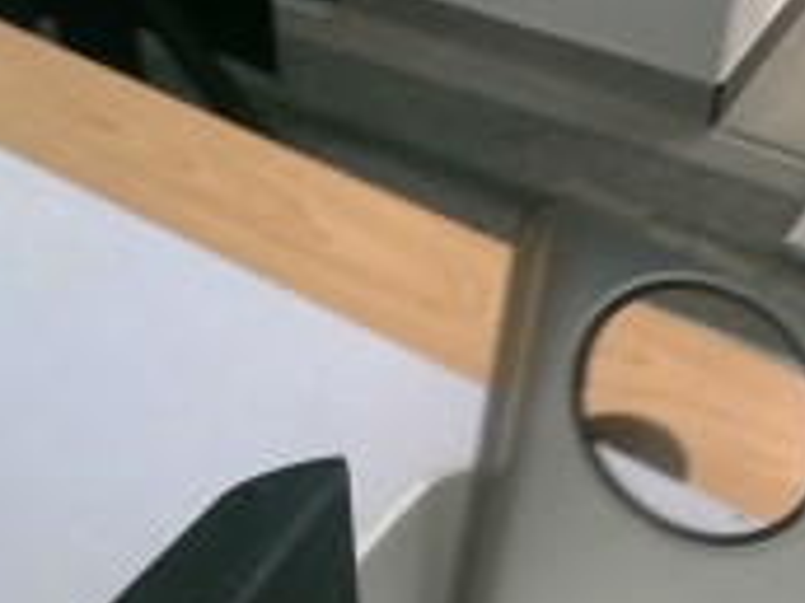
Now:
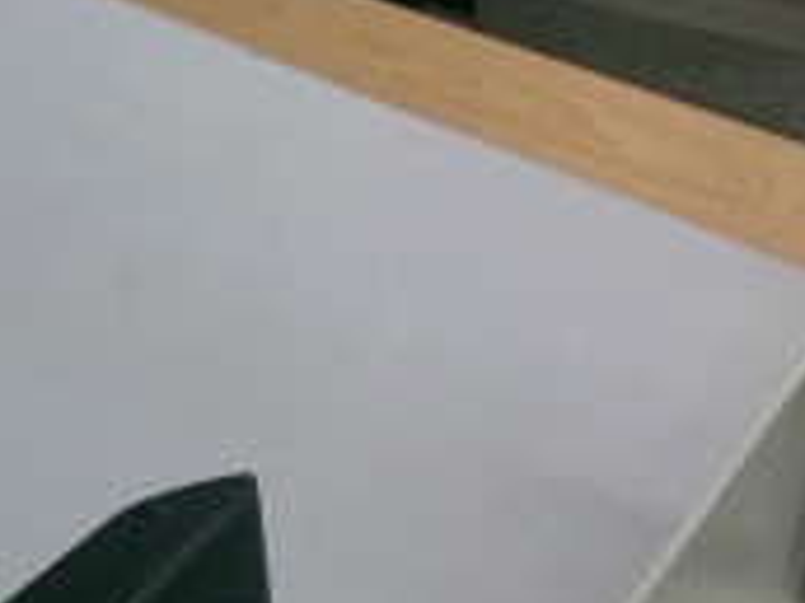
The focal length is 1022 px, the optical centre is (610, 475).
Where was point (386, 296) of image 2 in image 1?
[29, 401]
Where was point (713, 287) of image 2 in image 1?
[396, 406]
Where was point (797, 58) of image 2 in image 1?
[606, 141]
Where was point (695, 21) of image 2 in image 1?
[507, 97]
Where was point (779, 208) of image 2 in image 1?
[490, 318]
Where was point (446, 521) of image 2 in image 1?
out of view
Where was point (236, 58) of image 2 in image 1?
out of view
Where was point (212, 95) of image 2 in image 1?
out of view
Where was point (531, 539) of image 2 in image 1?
out of view
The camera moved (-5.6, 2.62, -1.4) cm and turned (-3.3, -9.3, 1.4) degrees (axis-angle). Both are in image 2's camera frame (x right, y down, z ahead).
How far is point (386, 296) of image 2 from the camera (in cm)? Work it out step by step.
Match in image 1: (29, 401)
Lens distortion: small
With the camera's turn undone = (29, 401) rotated by (3.3, 9.3, -1.4) degrees = (227, 360)
Disparity in x = 227 - 386 = -159 px
Pixels from centre = 227 - 610 = -383 px
Depth = (focal length * move right - pixels from centre * move ahead) / disparity = (1022 * (-5.6) - (-383) * (-1.4)) / (-159) = (-5723.2 - 536.2) / (-159) = -6259.4 / (-159) = 39.4 cm
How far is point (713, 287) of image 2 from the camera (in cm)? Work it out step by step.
Match in image 1: (396, 406)
Lens distortion: small
With the camera's turn undone = (396, 406) rotated by (3.3, 9.3, -1.4) degrees = (562, 352)
Disparity in x = 562 - 713 = -151 px
Pixels from centre = 562 - 610 = -48 px
Depth = (focal length * move right - pixels from centre * move ahead) / disparity = (1022 * (-5.6) - (-48) * (-1.4)) / (-151) = (-5723.2 - 67.2) / (-151) = -5790.4 / (-151) = 38.3 cm
